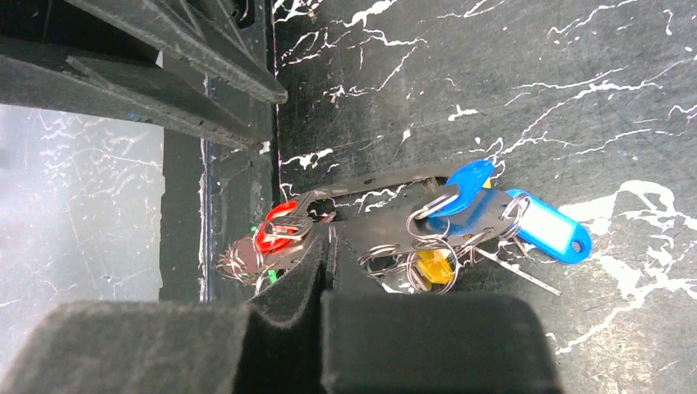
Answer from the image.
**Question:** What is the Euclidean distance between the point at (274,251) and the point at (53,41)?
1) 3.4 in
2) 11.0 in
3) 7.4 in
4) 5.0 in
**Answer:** 4

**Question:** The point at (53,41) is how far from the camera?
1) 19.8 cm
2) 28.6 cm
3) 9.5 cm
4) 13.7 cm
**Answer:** 4

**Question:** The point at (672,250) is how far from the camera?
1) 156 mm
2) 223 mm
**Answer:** 1

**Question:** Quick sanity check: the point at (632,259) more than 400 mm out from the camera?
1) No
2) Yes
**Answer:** 1

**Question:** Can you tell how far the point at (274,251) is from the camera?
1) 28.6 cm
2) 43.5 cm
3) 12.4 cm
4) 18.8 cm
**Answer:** 4

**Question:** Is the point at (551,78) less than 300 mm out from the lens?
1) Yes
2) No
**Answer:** 1

